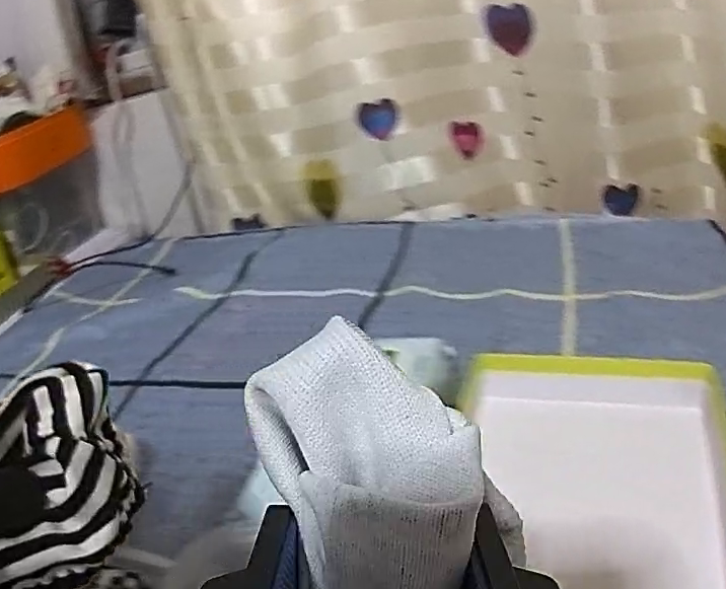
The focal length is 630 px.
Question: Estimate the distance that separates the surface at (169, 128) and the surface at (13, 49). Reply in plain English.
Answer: The straight-line distance between the surface at (169, 128) and the surface at (13, 49) is 12.9 in.

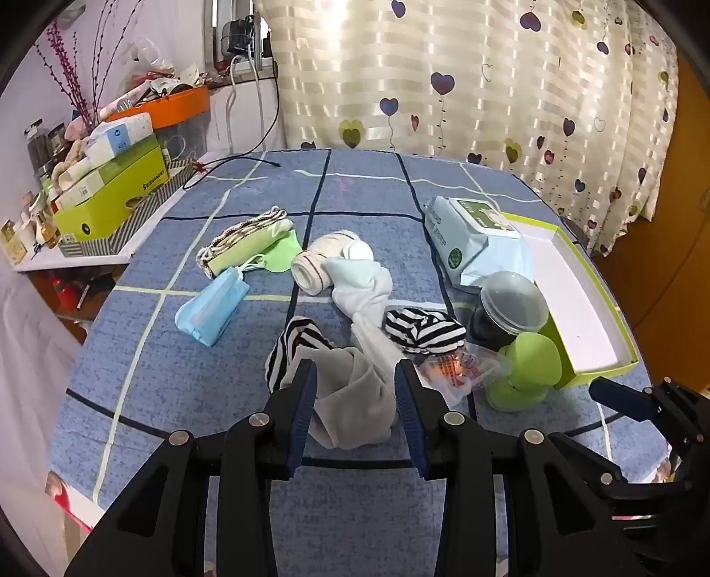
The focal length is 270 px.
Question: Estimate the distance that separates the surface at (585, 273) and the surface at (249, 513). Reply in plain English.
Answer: The straight-line distance between the surface at (585, 273) and the surface at (249, 513) is 18.8 in.

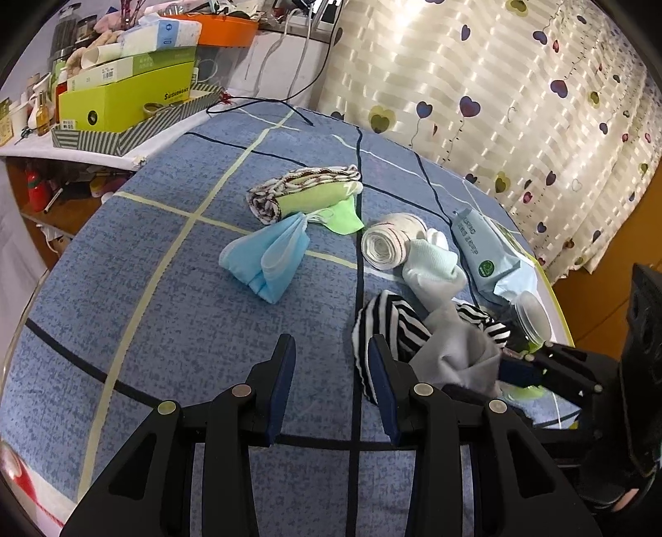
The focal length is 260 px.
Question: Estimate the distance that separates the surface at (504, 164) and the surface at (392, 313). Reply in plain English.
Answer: The straight-line distance between the surface at (504, 164) and the surface at (392, 313) is 31.5 in.

